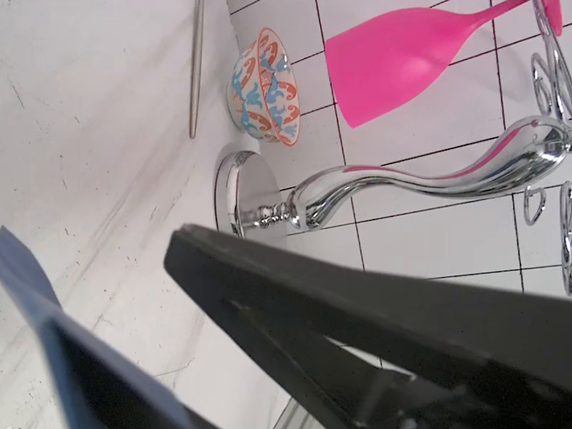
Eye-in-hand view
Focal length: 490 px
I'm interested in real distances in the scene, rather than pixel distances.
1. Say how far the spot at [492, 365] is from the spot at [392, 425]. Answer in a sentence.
As the crow flies, the spot at [492, 365] to the spot at [392, 425] is 4.5 cm.
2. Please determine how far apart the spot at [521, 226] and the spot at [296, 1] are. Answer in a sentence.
The real-world distance between the spot at [521, 226] and the spot at [296, 1] is approximately 36.1 cm.
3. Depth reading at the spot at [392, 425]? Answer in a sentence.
Measured from the camera, the spot at [392, 425] is 12.3 cm away.
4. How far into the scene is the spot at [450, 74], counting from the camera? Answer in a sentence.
The spot at [450, 74] appears at a camera distance of 64.8 cm.
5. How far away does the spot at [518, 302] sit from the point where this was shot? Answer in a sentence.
The distance from the camera to the spot at [518, 302] comes out to 9.2 cm.
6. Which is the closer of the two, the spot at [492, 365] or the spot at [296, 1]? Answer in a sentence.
From the camera's viewpoint, the closer of the spot at [492, 365] and the spot at [296, 1] is the spot at [492, 365].
